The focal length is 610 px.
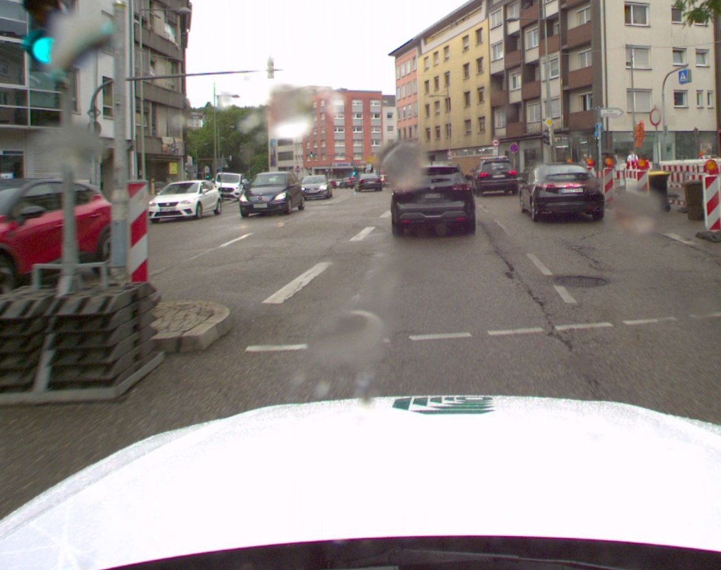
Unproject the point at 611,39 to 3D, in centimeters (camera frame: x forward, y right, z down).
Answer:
(3648, 1664, -1566)

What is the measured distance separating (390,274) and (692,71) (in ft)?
131

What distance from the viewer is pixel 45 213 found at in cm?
850

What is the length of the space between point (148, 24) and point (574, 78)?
38.7 metres

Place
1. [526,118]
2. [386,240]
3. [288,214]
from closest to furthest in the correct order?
[386,240]
[288,214]
[526,118]

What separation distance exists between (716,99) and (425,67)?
36.4 meters

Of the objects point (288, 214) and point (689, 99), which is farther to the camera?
point (689, 99)

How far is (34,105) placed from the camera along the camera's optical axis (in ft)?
74.7

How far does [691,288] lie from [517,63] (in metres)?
44.2

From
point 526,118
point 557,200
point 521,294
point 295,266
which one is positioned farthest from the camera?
point 526,118

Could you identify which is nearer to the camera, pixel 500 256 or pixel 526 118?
pixel 500 256

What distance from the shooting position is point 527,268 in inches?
341

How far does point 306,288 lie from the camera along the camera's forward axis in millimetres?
8165

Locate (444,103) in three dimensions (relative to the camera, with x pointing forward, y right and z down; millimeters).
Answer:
(63130, 9309, -19159)

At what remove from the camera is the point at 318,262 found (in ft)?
33.5

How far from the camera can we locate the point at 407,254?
34.8 ft

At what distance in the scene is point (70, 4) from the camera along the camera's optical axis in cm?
439

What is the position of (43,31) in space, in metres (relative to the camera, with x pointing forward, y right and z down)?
(4.27, -2.17, -1.73)

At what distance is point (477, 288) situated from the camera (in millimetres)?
7586

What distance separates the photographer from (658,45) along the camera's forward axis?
123 feet

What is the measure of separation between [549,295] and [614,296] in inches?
29.3

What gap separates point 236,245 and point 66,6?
9.29m

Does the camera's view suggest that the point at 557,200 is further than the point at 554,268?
Yes
